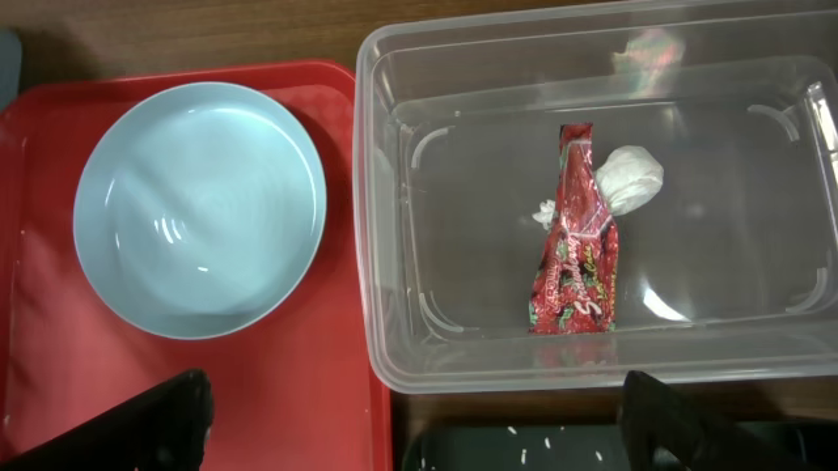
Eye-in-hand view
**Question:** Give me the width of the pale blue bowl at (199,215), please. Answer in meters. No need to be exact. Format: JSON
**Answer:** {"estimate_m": 0.18}

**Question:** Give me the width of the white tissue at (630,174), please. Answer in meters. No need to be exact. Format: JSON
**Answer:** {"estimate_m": 0.04}

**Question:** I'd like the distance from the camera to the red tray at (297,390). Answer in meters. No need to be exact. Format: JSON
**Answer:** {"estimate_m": 0.29}

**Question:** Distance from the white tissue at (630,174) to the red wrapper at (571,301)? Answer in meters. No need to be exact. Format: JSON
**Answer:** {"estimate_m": 0.09}

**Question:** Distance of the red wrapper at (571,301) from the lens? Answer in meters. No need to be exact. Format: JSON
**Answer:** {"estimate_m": 0.27}

